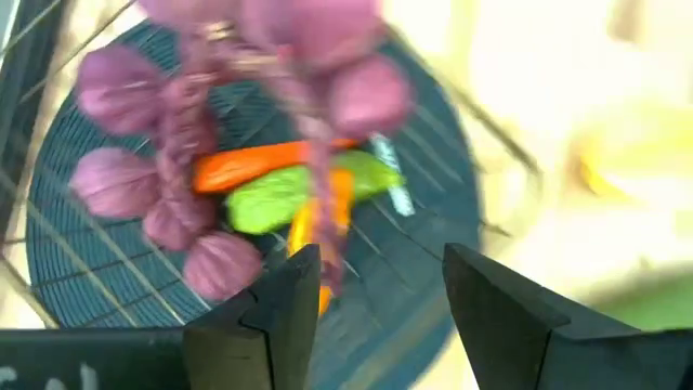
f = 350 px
> Given point x=139, y=161 and point x=292, y=132, return the one farther from the camera.
point x=292, y=132
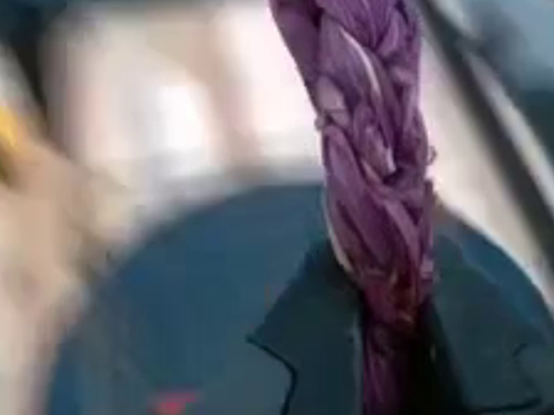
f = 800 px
> Given point x=315, y=30 and point x=179, y=23, return the one farther from the camera.
point x=179, y=23
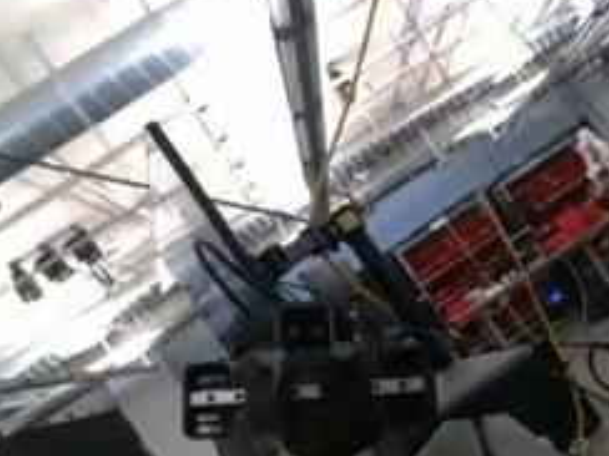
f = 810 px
> Given point x=577, y=38 and point x=93, y=439, return the one farther from the camera.
point x=577, y=38
